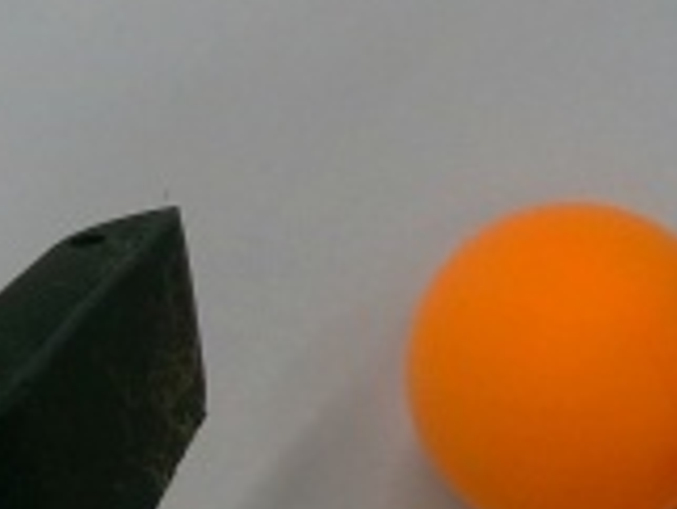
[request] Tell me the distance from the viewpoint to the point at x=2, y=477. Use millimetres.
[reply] About 69 millimetres from the camera.
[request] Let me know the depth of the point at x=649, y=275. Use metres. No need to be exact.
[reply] The depth is 0.09 metres.
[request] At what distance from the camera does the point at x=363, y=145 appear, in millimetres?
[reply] Around 151 millimetres.
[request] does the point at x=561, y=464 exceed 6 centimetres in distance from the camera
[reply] Yes
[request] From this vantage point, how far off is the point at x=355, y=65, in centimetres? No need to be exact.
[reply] Looks like 16 centimetres.
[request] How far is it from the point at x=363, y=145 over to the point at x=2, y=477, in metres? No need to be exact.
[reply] ~0.09 metres
